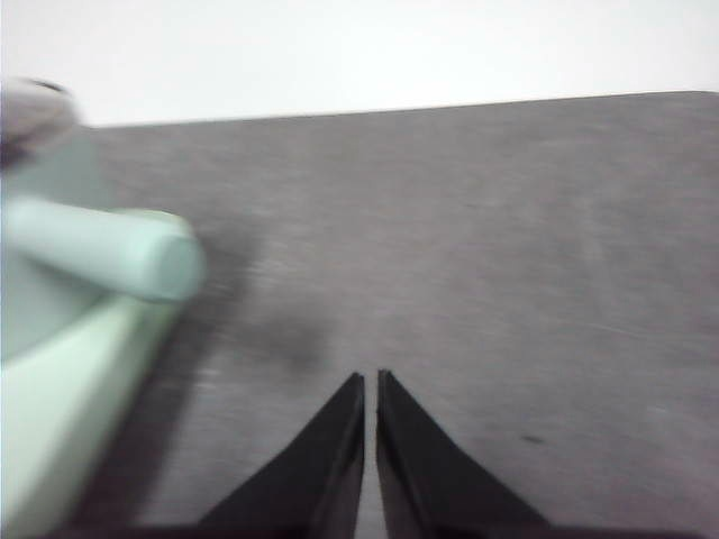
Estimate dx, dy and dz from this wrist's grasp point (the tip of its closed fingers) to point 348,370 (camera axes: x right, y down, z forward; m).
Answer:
(-0.012, 0.029, 0.167)

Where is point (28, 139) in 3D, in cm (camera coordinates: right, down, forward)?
(-14.4, -5.4, 21.5)

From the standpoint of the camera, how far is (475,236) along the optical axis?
40.1cm

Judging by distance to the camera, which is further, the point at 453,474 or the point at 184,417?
the point at 184,417

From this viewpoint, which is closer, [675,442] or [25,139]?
[25,139]

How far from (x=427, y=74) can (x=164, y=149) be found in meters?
0.339

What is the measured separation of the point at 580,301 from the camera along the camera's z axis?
0.326 metres

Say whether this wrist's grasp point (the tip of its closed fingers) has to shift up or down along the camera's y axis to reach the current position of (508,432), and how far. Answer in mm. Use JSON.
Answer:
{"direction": "down", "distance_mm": 51}

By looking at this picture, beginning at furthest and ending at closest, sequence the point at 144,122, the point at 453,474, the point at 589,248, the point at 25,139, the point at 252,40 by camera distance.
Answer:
the point at 144,122, the point at 252,40, the point at 589,248, the point at 25,139, the point at 453,474

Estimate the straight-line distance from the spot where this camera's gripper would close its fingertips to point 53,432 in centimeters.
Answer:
15.0

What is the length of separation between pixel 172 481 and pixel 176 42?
57.7 cm

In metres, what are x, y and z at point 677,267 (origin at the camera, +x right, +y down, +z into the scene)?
(0.212, 0.000, 0.349)

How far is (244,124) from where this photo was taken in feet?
2.204

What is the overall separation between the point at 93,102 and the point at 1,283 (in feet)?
1.856

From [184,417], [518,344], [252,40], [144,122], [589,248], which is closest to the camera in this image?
[184,417]

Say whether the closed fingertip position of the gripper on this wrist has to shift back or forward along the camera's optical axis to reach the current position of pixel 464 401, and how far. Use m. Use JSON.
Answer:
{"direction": "forward", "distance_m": 0.143}

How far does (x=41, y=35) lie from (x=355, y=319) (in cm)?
61.2

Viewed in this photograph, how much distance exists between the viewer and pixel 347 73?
0.653 meters

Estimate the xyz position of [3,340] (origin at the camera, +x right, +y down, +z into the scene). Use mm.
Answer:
(-163, 33, 228)

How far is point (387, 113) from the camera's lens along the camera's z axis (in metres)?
0.670

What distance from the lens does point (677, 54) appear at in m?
0.618

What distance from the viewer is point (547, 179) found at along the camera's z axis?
475mm

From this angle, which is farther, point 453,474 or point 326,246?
point 326,246

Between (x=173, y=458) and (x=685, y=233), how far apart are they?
0.380 m

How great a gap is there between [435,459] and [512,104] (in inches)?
26.03

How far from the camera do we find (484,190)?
0.466 m

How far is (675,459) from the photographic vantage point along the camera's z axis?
0.230 m
